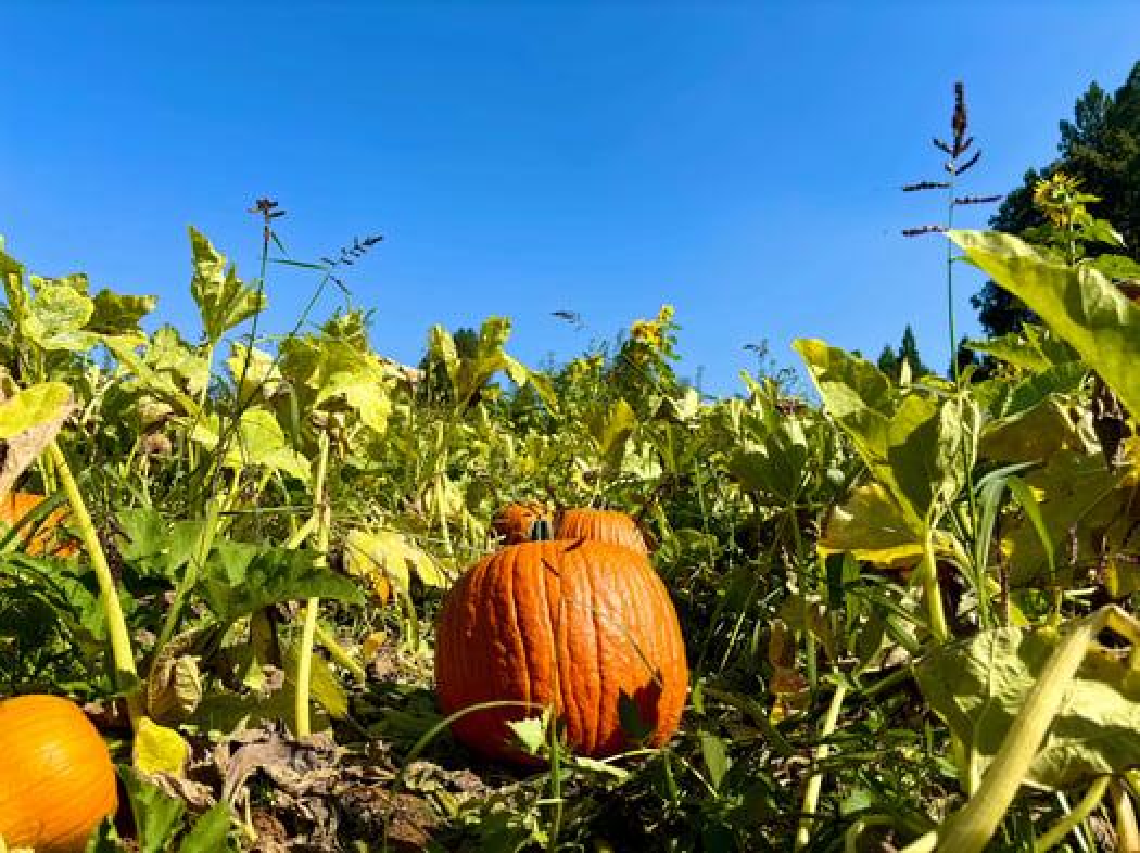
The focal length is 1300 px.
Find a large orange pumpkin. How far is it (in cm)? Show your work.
Location: (561, 645)
Opposite edges: (437, 639), (682, 654)
Apparent size = √((682 - 437)² + (654 - 639)²) = 245 px
True size ≈ 33.9 cm
Depth = focal length · true size / apparent size = 1300 · 33.9 / 245 = 179.9 cm
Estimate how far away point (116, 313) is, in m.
2.04
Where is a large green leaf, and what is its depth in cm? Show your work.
Location: (897, 430)
Opposite edges: (798, 341), (958, 489)
Apparent size = √((958 - 798)² + (489 - 341)²) = 218 px
True size ≈ 21.2 cm
Depth = focal length · true size / apparent size = 1300 · 21.2 / 218 = 126.4 cm
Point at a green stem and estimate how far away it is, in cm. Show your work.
Location: (313, 600)
Opposite edges: (300, 736), (326, 433)
Apparent size = √((326 - 300)² + (736 - 433)²) = 304 px
True size ≈ 39.2 cm
Depth = focal length · true size / apparent size = 1300 · 39.2 / 304 = 167.6 cm
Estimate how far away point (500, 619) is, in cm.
180.1
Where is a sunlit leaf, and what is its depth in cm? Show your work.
Location: (268, 580)
Opposite edges: (200, 580), (359, 589)
Apparent size = √((359 - 200)² + (589 - 580)²) = 159 px
True size ≈ 17.8 cm
Depth = focal length · true size / apparent size = 1300 · 17.8 / 159 = 145.5 cm
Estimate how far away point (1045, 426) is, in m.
1.36
